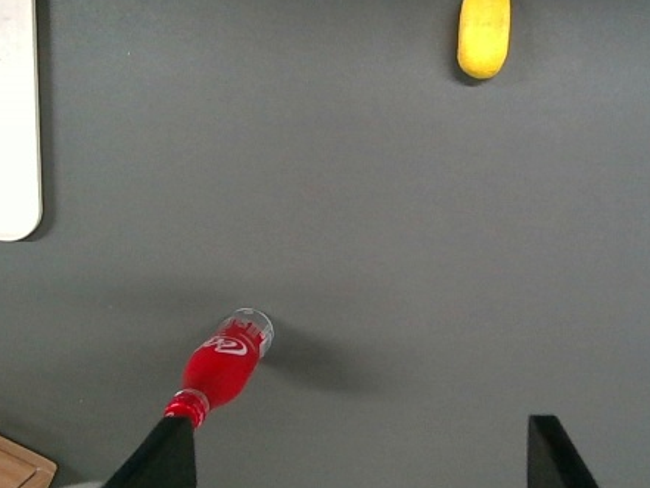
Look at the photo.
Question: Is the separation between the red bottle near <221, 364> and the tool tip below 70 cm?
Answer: yes

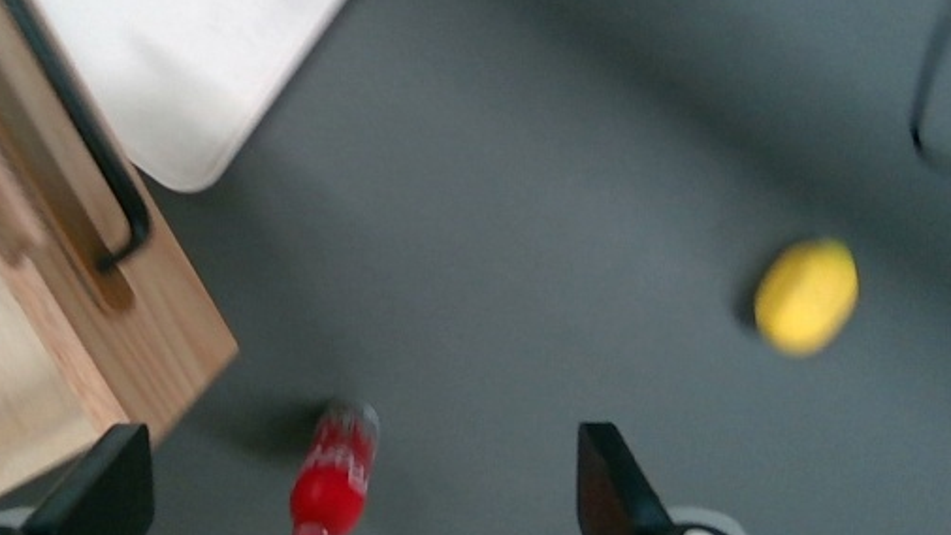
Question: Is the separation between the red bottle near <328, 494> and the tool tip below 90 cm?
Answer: yes

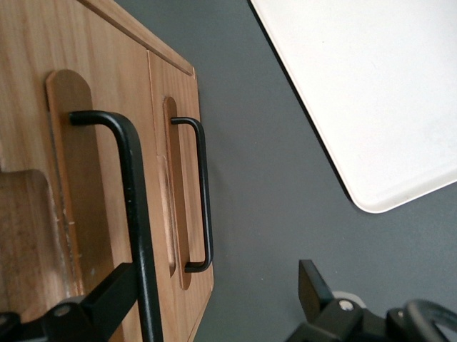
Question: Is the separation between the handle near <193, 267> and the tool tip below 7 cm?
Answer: no

